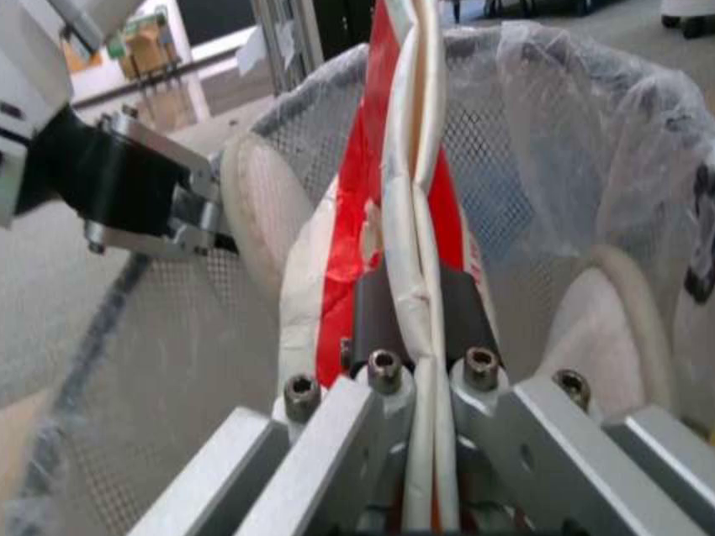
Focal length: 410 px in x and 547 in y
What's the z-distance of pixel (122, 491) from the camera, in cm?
16.5 cm.
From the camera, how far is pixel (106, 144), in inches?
5.9 in.
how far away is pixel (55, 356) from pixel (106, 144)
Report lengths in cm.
93.1 cm.
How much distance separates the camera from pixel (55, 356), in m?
0.880 m.
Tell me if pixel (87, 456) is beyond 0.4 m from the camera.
No.
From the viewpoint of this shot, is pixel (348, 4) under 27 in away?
No.
